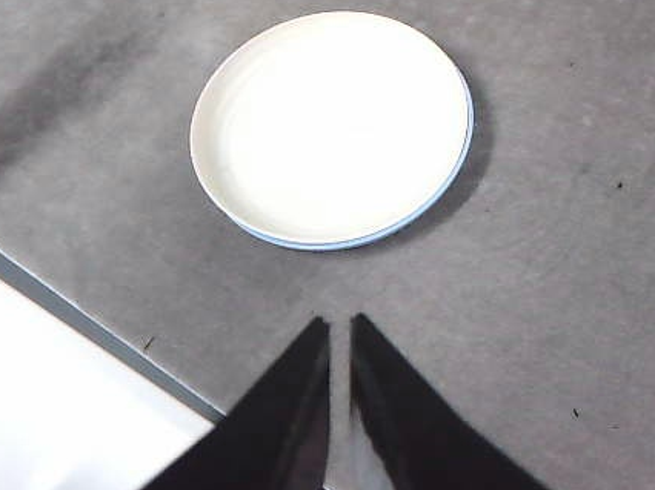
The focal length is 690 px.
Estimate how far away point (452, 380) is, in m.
0.41
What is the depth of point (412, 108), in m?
0.51
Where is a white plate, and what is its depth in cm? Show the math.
Location: (332, 125)
Edges: (237, 223), (424, 36)
Size in pixels = √((424 - 237)² + (223 - 36)²) = 264 px
Actual size ≈ 19.6 cm
Distance from the camera = focal length · actual size / size in pixels = 690 · 19.6 / 264 = 51.2 cm
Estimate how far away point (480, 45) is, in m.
0.54
